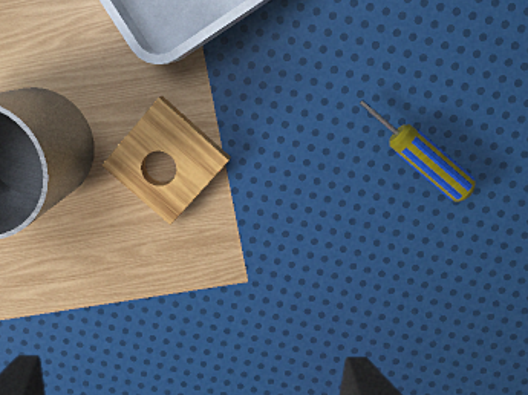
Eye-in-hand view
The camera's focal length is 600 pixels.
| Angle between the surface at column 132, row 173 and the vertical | 89° |
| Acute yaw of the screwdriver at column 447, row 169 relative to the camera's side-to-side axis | 40° |
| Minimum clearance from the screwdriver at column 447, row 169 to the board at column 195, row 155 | 10.3 cm |
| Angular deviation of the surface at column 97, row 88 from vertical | 90° |
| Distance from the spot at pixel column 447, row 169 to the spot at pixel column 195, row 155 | 18.4 cm |
